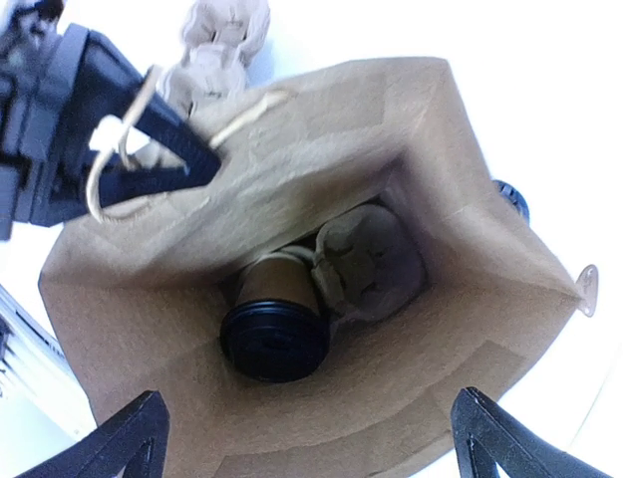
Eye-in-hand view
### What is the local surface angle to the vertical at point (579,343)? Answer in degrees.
90

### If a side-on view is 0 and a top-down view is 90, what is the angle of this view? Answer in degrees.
85

